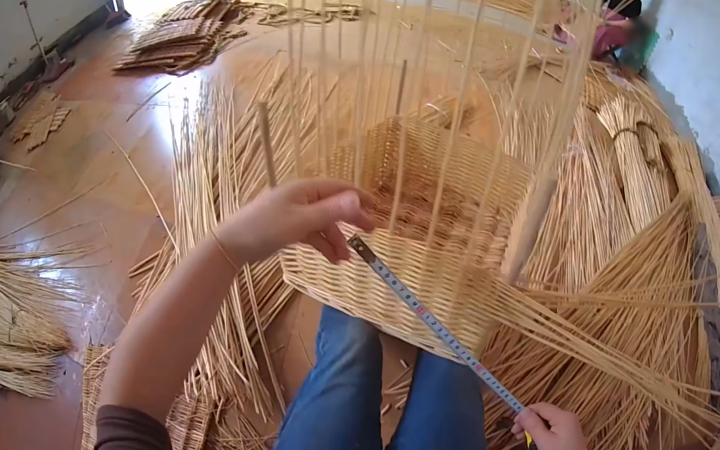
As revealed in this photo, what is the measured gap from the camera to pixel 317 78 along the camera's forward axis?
64.02 inches

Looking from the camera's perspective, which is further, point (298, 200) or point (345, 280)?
point (345, 280)

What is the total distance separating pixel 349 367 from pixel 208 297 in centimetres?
32.1

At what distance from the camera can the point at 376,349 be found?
560 millimetres

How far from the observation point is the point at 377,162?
3.083 feet

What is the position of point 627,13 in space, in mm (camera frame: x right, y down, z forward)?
(2756, -2204, 2068)

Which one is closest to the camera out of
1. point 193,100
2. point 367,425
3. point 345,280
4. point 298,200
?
point 298,200

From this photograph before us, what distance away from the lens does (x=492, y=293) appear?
42.0cm

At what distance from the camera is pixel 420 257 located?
46.4cm

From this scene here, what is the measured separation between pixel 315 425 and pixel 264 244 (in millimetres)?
325

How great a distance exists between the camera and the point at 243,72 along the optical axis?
1.61 m

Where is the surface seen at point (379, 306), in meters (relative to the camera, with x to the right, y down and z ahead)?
(0.033, 0.141, 0.562)

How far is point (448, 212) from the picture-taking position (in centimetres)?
86.3

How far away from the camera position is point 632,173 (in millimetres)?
1298

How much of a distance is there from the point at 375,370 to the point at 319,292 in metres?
0.19

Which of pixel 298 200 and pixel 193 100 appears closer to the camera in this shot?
pixel 298 200

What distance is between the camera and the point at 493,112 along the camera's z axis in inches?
60.06

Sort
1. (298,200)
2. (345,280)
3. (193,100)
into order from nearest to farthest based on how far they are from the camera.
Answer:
(298,200) < (345,280) < (193,100)

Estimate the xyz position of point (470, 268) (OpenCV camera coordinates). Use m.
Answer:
(0.148, 0.060, 0.429)

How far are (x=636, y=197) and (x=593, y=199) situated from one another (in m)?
0.35

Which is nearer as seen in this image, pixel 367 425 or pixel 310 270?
pixel 367 425

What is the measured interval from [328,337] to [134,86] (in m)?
1.90

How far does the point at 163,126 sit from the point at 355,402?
1.50 metres
